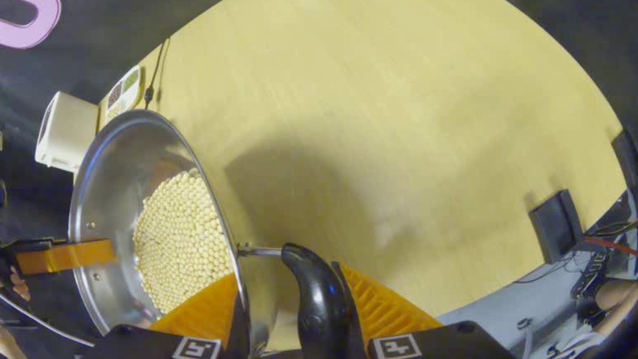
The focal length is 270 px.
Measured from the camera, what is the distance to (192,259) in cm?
20.7

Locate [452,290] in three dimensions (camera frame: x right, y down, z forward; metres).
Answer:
(0.147, 0.137, 0.239)

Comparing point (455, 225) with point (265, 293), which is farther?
point (455, 225)

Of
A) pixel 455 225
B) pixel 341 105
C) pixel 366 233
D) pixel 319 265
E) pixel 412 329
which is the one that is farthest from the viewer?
pixel 341 105

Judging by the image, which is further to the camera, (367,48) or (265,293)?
(367,48)

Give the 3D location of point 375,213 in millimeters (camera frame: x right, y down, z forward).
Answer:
(63, 43, 288)

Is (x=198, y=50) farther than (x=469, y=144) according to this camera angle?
Yes

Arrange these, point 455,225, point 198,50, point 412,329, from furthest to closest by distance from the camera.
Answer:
1. point 198,50
2. point 455,225
3. point 412,329

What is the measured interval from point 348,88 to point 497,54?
0.227m

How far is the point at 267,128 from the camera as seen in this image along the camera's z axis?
35.8cm

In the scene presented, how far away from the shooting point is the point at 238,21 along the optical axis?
44.0cm

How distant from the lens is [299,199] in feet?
1.057

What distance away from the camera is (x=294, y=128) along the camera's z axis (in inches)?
13.55

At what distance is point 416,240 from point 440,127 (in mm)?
146

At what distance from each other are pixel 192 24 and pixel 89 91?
39.8cm

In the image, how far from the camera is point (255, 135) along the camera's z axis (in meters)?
0.364

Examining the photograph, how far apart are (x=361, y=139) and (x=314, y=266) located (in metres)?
0.229

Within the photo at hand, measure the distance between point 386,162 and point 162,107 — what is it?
1.491 feet

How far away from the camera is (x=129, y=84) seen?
51.2 centimetres

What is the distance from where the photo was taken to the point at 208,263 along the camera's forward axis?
7.85 inches

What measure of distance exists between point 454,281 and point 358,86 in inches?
11.43

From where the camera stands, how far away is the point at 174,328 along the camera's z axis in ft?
0.245

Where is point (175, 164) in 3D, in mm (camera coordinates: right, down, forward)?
(-130, -14, 216)
